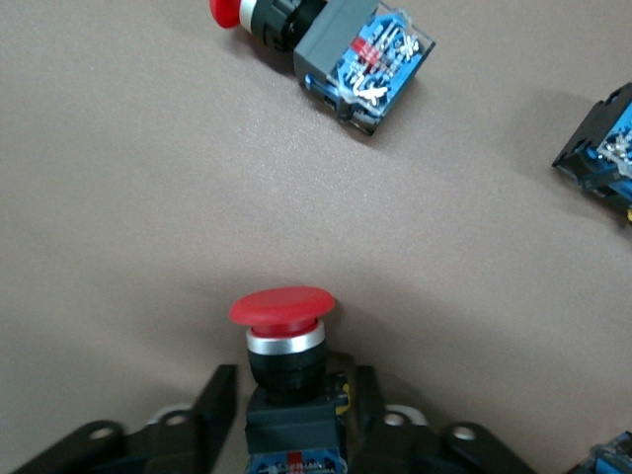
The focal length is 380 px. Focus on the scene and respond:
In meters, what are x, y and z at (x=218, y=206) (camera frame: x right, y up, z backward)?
(-0.042, 0.014, -0.160)

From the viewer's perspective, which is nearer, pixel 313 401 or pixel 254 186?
pixel 313 401

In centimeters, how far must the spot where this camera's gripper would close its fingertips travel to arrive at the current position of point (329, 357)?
2.0

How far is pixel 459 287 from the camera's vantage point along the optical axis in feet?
0.518

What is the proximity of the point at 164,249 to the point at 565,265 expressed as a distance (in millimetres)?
167

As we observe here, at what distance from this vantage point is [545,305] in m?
0.157

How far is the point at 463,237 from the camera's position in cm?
15.7

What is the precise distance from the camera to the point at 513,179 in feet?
0.512

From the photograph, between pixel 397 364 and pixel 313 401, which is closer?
pixel 313 401

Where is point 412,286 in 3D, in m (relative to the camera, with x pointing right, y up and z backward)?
(0.039, -0.019, -0.158)

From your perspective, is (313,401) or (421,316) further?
(421,316)

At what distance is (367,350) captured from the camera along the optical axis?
0.160 m

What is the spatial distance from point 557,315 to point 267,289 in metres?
0.120

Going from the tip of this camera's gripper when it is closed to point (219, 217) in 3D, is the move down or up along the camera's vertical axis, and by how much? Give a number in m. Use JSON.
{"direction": "up", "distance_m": 0.072}

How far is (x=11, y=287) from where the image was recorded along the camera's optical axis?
0.537 ft

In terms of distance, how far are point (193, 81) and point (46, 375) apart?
0.141 m

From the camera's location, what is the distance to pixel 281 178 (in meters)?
0.159

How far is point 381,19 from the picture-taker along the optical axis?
0.426ft

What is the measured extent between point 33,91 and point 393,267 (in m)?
0.170

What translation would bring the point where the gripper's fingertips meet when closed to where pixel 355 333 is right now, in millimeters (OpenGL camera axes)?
(25, 24, 5)

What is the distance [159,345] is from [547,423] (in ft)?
0.544

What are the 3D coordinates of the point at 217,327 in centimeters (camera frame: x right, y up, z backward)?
(-4.3, -3.6, -16.1)

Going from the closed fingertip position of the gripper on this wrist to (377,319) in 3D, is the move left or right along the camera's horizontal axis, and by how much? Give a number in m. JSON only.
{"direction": "right", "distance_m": 0.035}

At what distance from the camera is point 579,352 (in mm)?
157

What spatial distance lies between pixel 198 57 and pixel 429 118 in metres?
0.099
